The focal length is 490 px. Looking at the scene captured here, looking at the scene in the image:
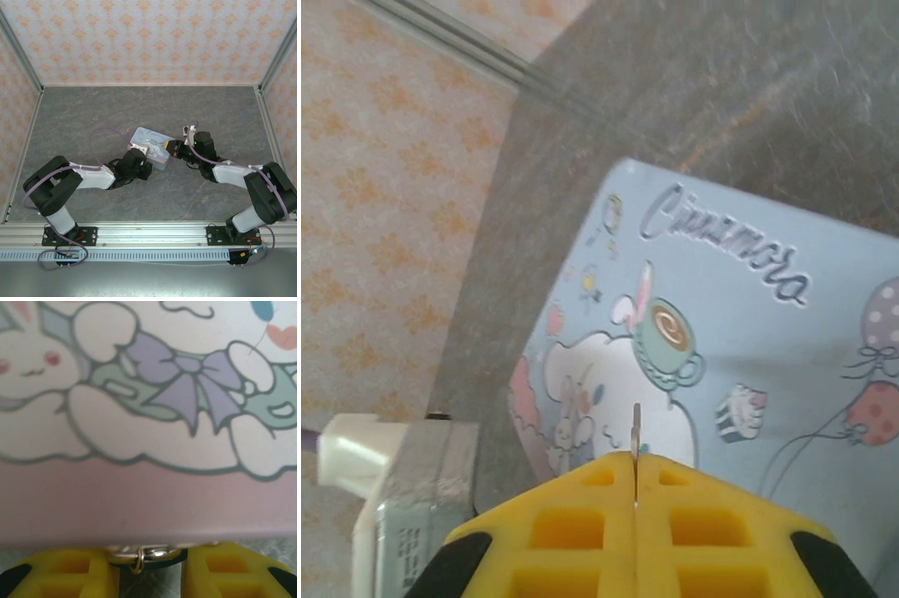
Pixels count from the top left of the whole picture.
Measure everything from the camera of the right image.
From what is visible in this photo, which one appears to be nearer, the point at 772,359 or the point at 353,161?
the point at 772,359

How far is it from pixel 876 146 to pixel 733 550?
0.618 feet

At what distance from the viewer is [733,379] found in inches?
4.81

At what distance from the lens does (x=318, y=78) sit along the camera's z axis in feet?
2.15

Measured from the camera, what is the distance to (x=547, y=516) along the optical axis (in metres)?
0.07

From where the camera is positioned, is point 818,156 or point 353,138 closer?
point 818,156

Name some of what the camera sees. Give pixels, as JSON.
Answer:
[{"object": "key", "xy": [637, 430]}]

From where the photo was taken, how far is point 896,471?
87 millimetres

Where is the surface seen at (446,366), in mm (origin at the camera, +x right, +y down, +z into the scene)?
(-196, 85, 640)

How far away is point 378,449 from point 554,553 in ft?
0.45

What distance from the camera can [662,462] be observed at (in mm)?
85

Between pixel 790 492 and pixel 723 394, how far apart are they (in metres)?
0.03

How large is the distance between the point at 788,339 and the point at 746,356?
1.3 centimetres

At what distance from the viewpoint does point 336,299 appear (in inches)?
26.12

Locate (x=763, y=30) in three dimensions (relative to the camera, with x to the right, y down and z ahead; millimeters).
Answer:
(96, -157, 275)

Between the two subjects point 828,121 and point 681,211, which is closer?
point 681,211

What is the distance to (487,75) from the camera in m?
0.76

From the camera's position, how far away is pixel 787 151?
0.766 feet
